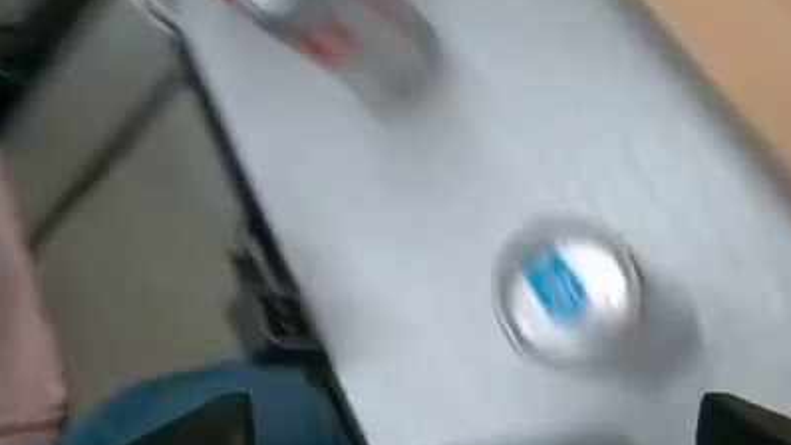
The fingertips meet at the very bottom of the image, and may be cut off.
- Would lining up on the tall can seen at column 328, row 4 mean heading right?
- Nope
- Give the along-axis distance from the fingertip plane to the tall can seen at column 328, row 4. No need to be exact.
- 27 centimetres
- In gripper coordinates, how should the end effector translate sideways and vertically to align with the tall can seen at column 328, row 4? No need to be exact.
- Left: 6 centimetres and up: 9 centimetres
